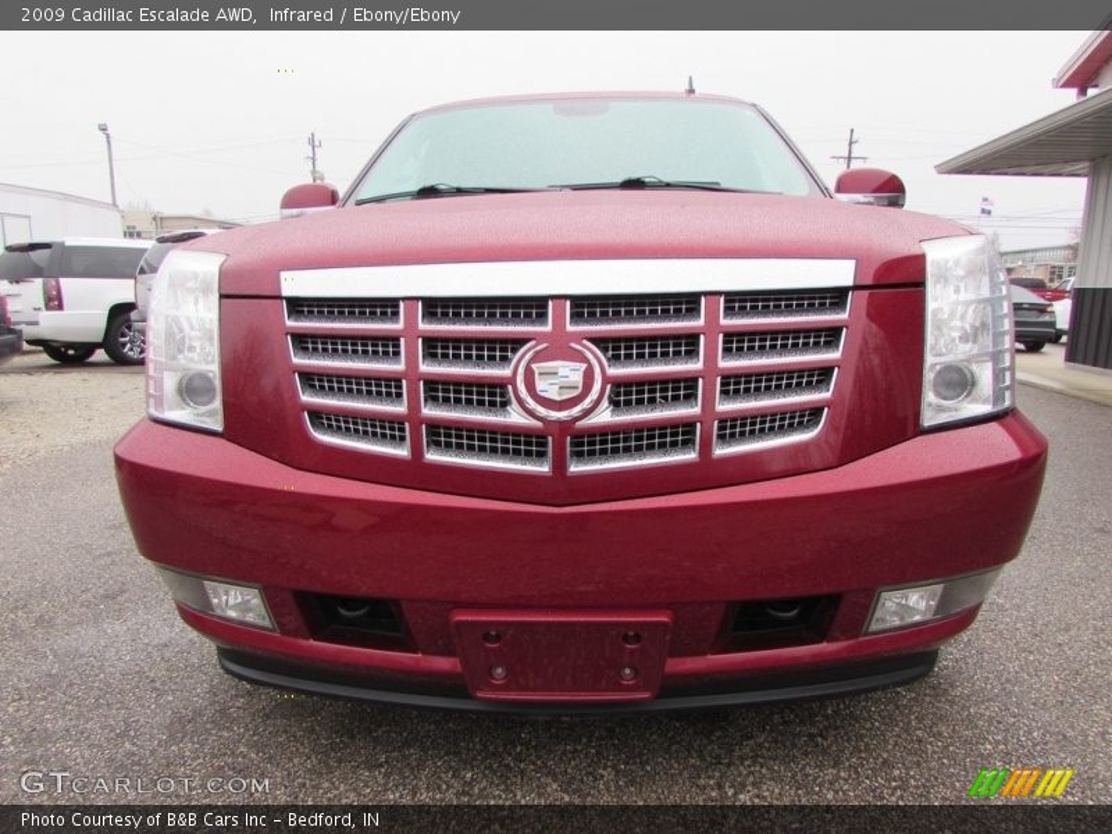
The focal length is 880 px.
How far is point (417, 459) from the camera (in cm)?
173.9
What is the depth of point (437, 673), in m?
1.80
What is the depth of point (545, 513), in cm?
167.5
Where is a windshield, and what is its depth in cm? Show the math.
Location: (587, 149)
Edge pixels: (374, 161), (787, 149)
Size in pixels = √((787 − 374)² + (161 − 149)²) = 413 px
Actual size ≈ 137.9 cm
Depth = focal length × actual size / size in pixels = 880 × 137.9 / 413 = 293.8 cm
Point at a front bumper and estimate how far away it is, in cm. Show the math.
Location: (581, 559)
Edge pixels: (150, 559), (1019, 545)
Size in pixels = √((1019 − 150)² + (559 − 545)²) = 869 px
Actual size ≈ 172.2 cm
Depth = focal length × actual size / size in pixels = 880 × 172.2 / 869 = 174.4 cm
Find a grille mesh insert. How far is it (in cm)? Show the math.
Location: (630, 352)
Edge pixels: (296, 381), (838, 364)
Size in pixels = √((838 − 296)² + (381 − 364)²) = 542 px
Actual size ≈ 106.3 cm
Depth = focal length × actual size / size in pixels = 880 × 106.3 / 542 = 172.6 cm
